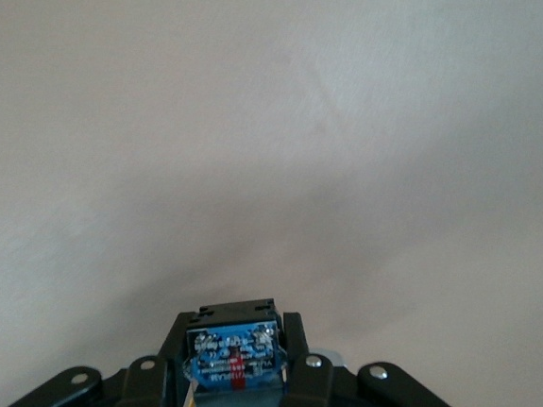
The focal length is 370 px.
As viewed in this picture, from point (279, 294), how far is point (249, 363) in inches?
4.18

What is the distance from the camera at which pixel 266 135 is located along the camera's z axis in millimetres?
223

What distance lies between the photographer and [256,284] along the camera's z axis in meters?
0.236

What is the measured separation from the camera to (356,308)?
0.239 meters

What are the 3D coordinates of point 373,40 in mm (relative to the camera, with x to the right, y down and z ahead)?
(61, -97, 216)

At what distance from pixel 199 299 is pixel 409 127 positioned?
17.0 cm

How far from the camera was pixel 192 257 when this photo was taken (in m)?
0.233

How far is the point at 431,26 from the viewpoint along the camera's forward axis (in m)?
0.216

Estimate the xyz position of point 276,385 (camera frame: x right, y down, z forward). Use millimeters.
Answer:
(2, 65, 131)

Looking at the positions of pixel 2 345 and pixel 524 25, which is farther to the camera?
pixel 2 345

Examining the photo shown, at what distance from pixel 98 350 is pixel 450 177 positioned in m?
0.254

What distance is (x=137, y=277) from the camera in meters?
0.234

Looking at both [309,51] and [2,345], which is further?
[2,345]

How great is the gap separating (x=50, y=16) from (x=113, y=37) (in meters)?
0.040

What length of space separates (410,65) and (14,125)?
0.803 ft

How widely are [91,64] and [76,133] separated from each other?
4.3 cm

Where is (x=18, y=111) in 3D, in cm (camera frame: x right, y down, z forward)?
(-15.6, -5.7, 21.9)

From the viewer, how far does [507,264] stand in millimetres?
236

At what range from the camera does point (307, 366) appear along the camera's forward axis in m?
0.114

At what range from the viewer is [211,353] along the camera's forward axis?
0.132 m
